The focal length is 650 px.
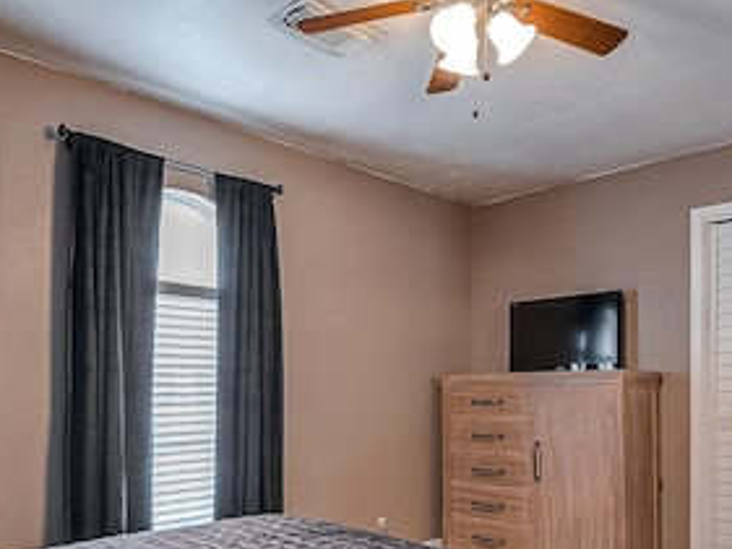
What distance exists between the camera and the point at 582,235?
14.6 ft

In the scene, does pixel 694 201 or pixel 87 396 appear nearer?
pixel 87 396

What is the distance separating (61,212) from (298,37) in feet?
4.22

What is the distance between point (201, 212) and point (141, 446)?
1.29 m

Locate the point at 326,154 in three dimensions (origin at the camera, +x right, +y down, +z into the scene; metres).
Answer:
(-0.24, -0.68, 4.12)

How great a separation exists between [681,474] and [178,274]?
10.3 ft

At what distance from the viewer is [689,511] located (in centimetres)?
366

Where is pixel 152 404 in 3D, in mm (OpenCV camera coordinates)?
(-1032, 647, 3065)

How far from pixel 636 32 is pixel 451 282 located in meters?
2.37

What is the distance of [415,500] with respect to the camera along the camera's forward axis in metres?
4.29

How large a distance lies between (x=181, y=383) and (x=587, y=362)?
255 centimetres

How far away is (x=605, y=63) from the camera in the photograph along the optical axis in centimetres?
298

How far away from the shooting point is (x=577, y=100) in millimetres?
3332

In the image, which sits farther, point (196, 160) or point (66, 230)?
point (196, 160)

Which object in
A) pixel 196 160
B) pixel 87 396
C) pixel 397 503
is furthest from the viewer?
pixel 397 503

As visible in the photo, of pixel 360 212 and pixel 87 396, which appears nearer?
pixel 87 396

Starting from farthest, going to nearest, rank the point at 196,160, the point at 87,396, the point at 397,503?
the point at 397,503, the point at 196,160, the point at 87,396

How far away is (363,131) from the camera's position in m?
3.74

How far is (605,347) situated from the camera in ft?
13.4

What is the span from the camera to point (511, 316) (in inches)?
184

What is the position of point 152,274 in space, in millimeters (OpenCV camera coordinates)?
(-1017, 27, 3134)

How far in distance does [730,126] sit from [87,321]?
3408mm

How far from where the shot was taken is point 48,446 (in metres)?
2.76
